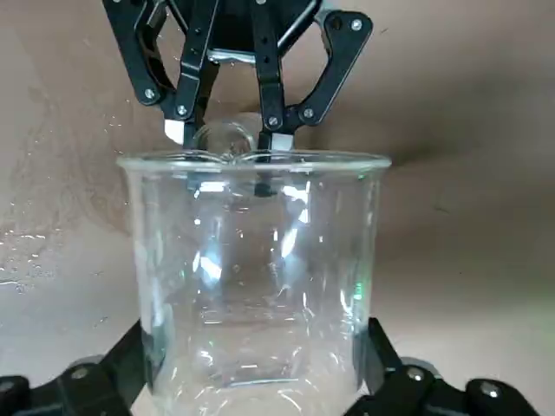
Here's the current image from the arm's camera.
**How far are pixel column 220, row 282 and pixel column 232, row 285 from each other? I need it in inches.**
0.3

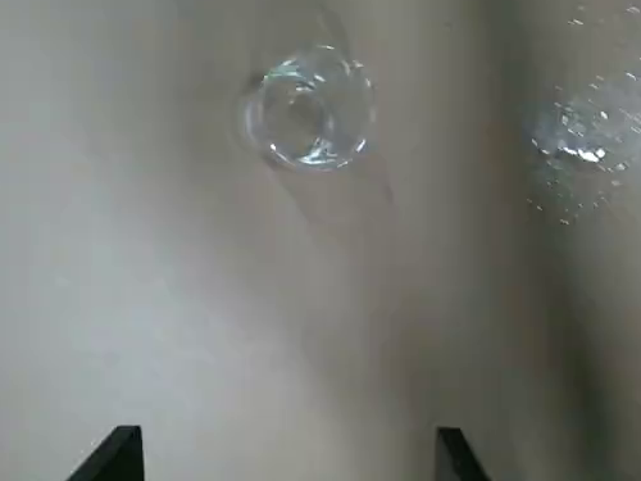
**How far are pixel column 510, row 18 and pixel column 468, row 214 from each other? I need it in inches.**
8.4

